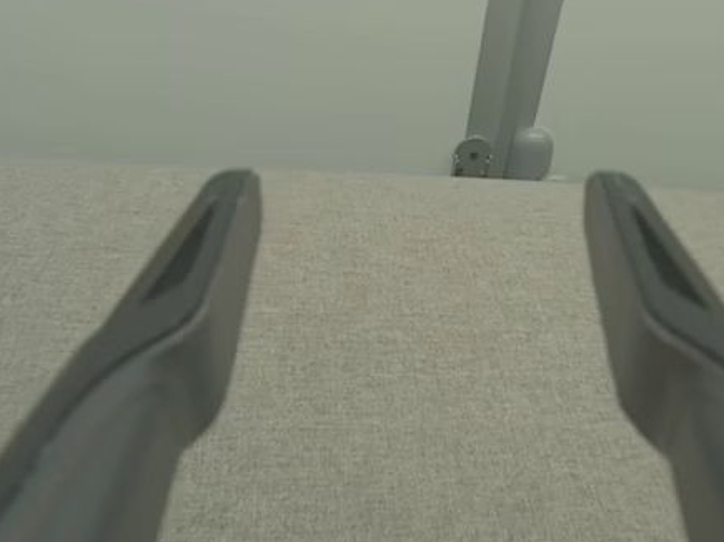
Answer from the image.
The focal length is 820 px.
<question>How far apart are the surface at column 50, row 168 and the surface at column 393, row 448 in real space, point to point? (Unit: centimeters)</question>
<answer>24.7 cm</answer>
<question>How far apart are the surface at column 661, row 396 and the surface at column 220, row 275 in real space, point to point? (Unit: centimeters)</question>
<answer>4.8 cm</answer>
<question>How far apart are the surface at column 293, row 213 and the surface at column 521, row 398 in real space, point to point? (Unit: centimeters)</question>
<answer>15.4 cm</answer>
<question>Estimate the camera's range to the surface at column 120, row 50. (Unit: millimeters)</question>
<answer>681 mm</answer>
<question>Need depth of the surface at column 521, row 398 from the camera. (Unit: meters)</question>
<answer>0.309 m</answer>
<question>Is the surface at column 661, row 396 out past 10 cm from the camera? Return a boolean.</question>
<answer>false</answer>
